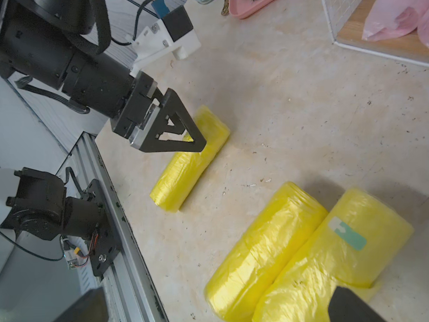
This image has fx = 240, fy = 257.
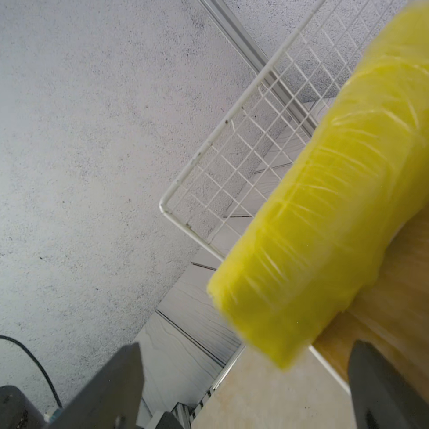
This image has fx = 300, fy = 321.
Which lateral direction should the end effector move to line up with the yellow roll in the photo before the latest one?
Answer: Right
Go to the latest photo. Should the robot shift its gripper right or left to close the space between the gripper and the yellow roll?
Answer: Right
